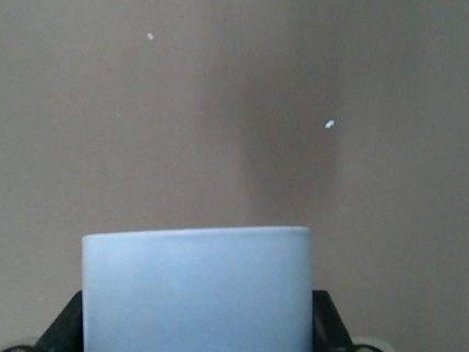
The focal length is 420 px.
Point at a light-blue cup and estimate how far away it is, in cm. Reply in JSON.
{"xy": [199, 314], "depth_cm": 10.7}
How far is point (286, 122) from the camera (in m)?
0.327
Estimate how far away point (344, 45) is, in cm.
32.7
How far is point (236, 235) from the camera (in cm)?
11.1
